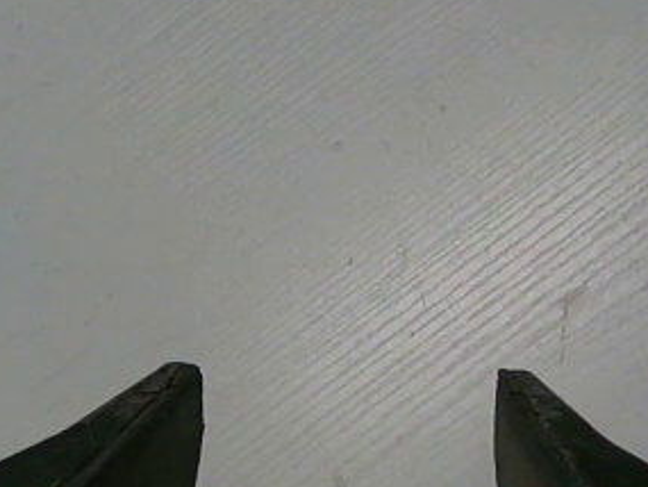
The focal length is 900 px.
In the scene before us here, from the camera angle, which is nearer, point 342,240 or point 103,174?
point 342,240

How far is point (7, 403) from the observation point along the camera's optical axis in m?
0.350

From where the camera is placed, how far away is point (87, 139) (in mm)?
365

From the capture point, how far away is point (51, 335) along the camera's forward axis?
0.351 metres

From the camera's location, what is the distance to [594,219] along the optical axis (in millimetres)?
301

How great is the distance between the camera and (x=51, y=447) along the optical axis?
0.106m

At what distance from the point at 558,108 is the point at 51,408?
21.9cm

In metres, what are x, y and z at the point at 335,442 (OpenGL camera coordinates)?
(0.004, -0.070, -0.310)

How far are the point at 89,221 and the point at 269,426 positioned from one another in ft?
0.361

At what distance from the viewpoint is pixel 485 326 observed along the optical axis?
30.4 cm

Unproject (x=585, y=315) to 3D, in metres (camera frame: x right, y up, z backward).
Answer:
(0.088, -0.024, -0.295)

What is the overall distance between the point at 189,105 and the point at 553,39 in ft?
0.461

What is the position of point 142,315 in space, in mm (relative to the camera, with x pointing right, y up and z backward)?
(-68, -27, -342)

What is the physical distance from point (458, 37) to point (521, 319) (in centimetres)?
10.7

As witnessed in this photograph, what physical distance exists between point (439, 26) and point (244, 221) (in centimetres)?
10.3

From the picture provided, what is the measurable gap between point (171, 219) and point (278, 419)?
3.47 inches

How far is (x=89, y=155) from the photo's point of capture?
363 millimetres

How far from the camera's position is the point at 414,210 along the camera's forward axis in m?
0.320

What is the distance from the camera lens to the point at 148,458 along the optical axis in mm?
120

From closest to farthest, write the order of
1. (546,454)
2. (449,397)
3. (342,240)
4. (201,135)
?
1. (546,454)
2. (449,397)
3. (342,240)
4. (201,135)

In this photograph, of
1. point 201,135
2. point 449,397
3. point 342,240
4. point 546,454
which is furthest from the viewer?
point 201,135

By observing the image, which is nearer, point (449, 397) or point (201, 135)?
point (449, 397)

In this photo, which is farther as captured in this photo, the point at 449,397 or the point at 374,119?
the point at 374,119
